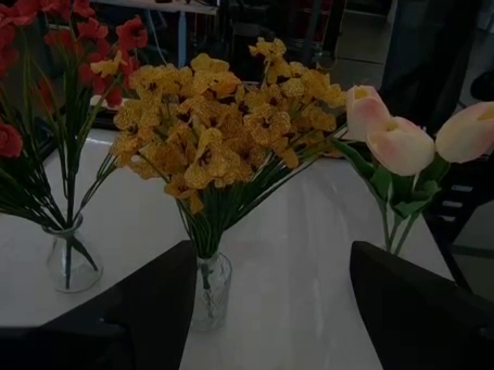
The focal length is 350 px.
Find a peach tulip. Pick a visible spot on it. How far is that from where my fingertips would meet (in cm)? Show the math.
Where the fingertips would meet: at (278, 259), depth ≈ 11.0 cm
Peach tulip: at (466, 136), depth ≈ 22.5 cm
Ahead = object depth − fingertip depth = 22.5 − 11.0 = 11.5 cm
Right of the fingertips ≈ 13.2 cm
Down from the fingertips ≈ -5.9 cm
Distance = √(ahead² + right² + down²) = √(11.5² + 13.2² + (-5.9)²) = 18.5 cm
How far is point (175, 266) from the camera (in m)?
0.084
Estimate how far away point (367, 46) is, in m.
4.300
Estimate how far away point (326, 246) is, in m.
0.567
